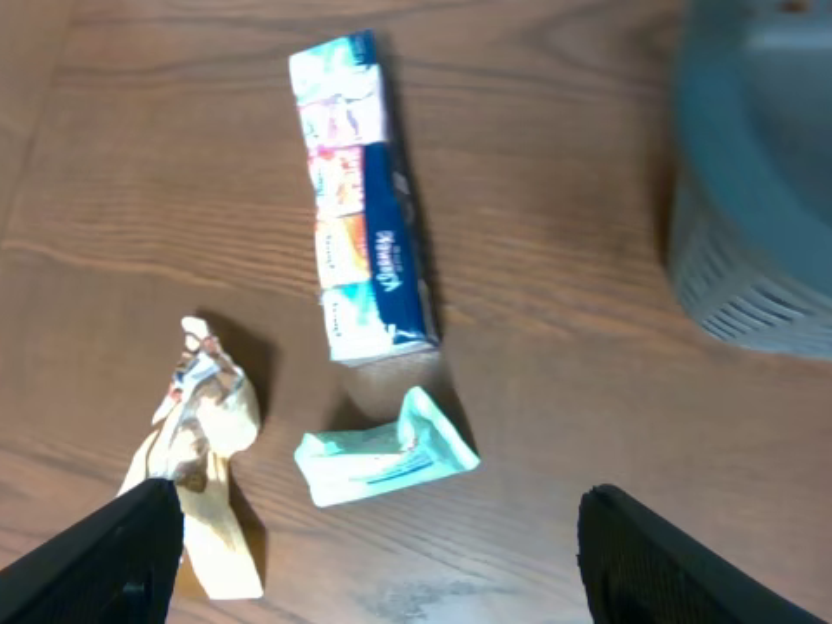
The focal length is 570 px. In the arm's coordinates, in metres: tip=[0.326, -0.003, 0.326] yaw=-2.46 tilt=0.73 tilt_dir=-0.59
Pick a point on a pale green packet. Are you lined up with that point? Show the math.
Pale green packet: at (359, 465)
Spot straight below the gripper: (495, 462)
Offset right in the image ≈ -0.090 m
Offset up in the image ≈ -0.002 m
Image right, in the arm's axes = (cos(yaw), sin(yaw)) = (cos(-2.46), sin(-2.46)) = (-0.777, -0.630)
Image up, in the arm's axes = (-sin(yaw), cos(yaw)) = (0.630, -0.777)
Move = offset right × image right + offset up × image up = -0.090 × (-0.777, -0.630) + (-0.002) × (0.630, -0.777) = (0.069, 0.058) m
Goal = tip + move = (0.326, -0.003) + (0.069, 0.058) = (0.395, 0.055) m
Distance to move = √(0.069² + 0.058²) = 0.090 m
Lined up (within 0.02 m)? 0.090 ≥ 0.02, so no
